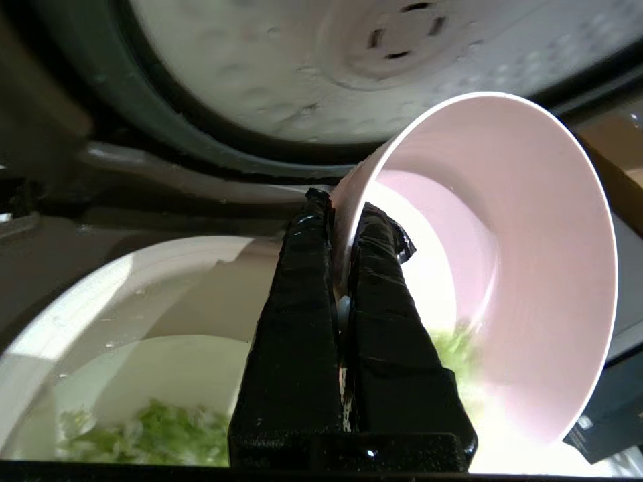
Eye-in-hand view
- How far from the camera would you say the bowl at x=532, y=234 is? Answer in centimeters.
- Approx. 20.3 centimetres.
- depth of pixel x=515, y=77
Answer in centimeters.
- Approx. 21.4 centimetres.
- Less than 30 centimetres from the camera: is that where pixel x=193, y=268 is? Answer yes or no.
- Yes.
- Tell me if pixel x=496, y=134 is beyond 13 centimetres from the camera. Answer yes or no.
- Yes.
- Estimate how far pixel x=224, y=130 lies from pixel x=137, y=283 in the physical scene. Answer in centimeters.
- Approx. 8.2 centimetres.
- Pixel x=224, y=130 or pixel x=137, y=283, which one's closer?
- Pixel x=224, y=130.
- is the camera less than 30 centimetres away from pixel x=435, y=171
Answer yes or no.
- Yes.
